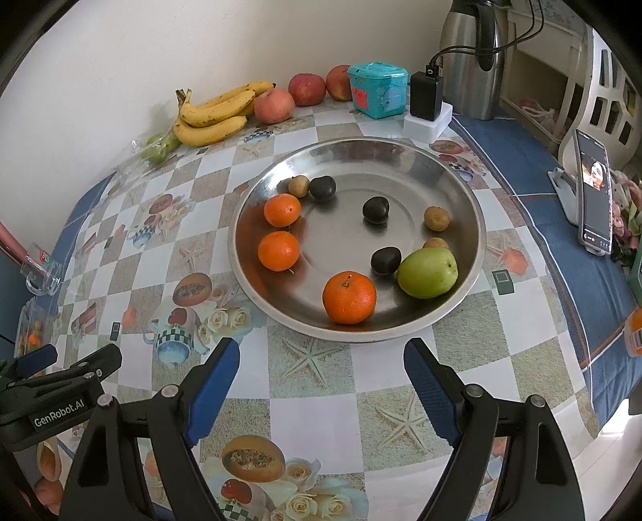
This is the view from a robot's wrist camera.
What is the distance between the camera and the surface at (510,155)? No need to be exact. about 26 centimeters
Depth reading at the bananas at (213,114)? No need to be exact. about 35 centimeters
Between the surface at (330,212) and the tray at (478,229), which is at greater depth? the surface at (330,212)
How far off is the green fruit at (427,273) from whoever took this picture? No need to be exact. about 16 centimeters
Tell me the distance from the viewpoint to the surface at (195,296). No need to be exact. about 23 centimeters
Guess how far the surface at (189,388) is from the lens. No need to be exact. about 7 centimeters
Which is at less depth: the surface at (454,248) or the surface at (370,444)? the surface at (370,444)
